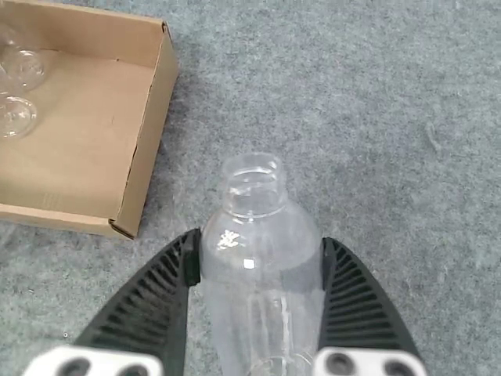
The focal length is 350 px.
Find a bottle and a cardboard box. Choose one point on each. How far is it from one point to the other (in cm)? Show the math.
Bottle: pixel (261, 254), depth ≈ 13.2 cm
Cardboard box: pixel (77, 175), depth ≈ 27.7 cm
Difference in the image plane ≈ 14.7 cm
Depth difference = 27.7 - 13.2 = 14.5 cm
Straight-line distance = √(difference in the image plane² + depth difference²) = √(14.7² + 14.5²) = 20.6 cm
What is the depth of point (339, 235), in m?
0.274
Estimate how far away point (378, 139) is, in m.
0.304
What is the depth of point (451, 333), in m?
0.254
